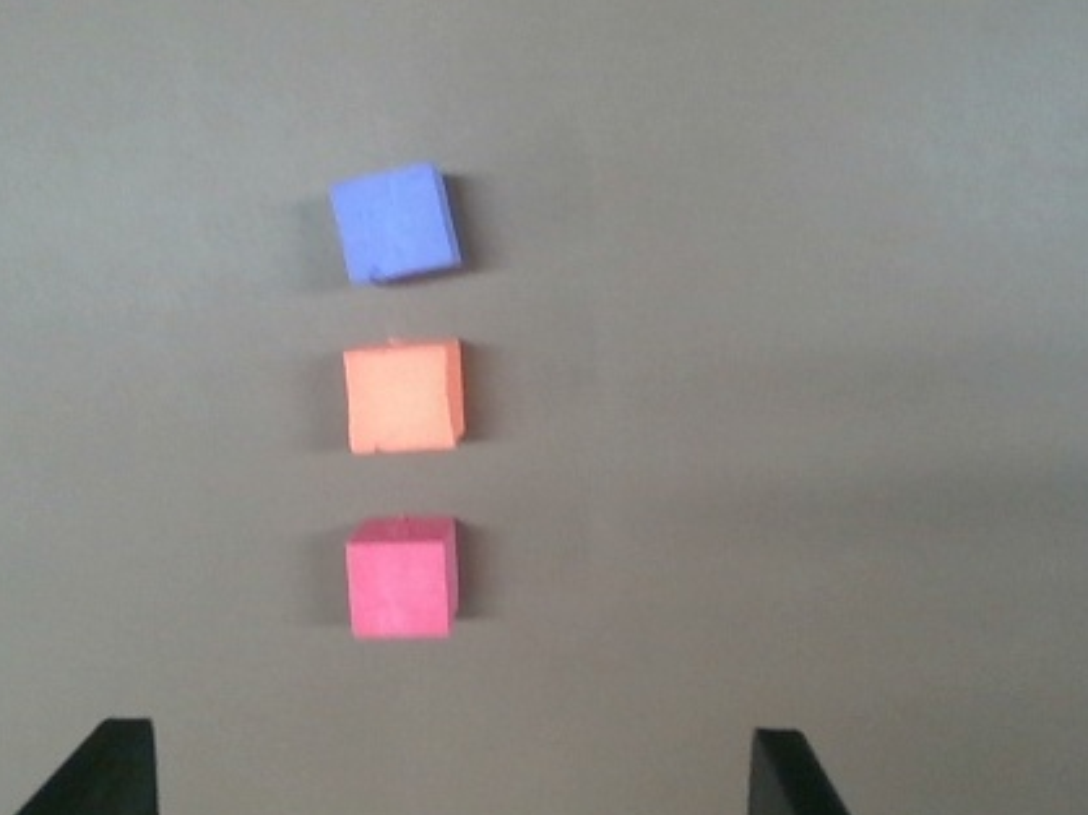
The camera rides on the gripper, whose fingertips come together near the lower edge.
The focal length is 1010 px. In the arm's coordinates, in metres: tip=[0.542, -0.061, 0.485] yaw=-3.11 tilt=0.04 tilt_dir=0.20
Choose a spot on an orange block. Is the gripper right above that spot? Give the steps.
Orange block: at (402, 381)
Spot straight below the gripper: (532, 428)
Error right in the image ≈ -0.075 m
Error up in the image ≈ 0.036 m
Image right, in the arm's axes = (cos(yaw), sin(yaw)) = (cos(-3.11), sin(-3.11)) = (-1.000, -0.032)
Image up, in the arm's axes = (-sin(yaw), cos(yaw)) = (0.032, -1.000)
Move = error right × image right + error up × image up = -0.075 × (-1.000, -0.032) + 0.036 × (0.032, -1.000) = (0.076, -0.034) m
Target = tip + move = (0.542, -0.061) + (0.076, -0.034) = (0.618, -0.095) m
Distance to move = √(0.076² + (-0.034)²) = 0.083 m
Lined up (within 0.02 m)? 0.083 ≥ 0.02, so no
